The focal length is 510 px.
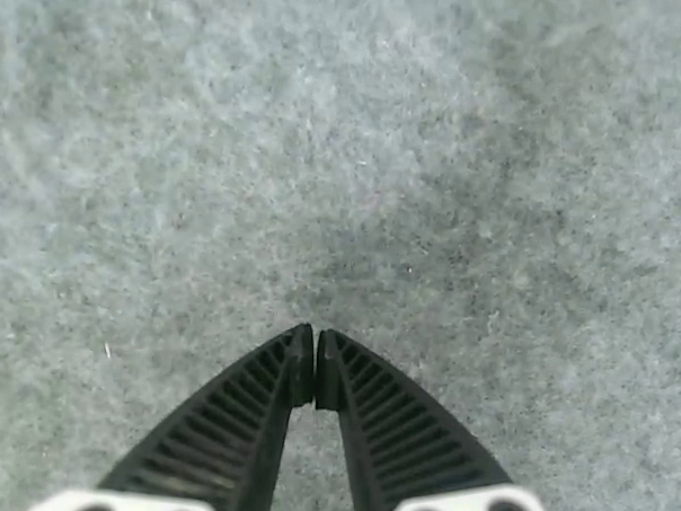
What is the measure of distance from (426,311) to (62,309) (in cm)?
9.8

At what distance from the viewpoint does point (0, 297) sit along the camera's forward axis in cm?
13.4

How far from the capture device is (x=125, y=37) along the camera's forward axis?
0.134 meters

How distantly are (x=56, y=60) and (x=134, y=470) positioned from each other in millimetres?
106

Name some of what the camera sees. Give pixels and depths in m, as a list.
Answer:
- bare grey desk (492, 159): 0.145 m

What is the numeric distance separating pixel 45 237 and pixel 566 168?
0.144 meters

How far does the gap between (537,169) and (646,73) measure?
4.4 cm

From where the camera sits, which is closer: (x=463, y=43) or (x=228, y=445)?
(x=228, y=445)

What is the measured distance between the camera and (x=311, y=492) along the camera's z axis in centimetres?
14.3

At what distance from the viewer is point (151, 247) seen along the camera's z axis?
0.137m

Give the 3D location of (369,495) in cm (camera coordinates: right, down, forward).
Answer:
(0.5, 3.8, 8.0)

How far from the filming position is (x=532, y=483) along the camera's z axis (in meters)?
0.152

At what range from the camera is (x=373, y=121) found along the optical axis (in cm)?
14.1

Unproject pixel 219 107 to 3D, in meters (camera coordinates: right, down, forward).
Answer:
(-0.032, -0.039, 0.137)

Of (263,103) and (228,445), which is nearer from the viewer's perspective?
(228,445)

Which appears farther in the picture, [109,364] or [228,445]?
[109,364]

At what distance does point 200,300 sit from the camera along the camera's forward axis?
0.139 m

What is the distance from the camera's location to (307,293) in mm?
142
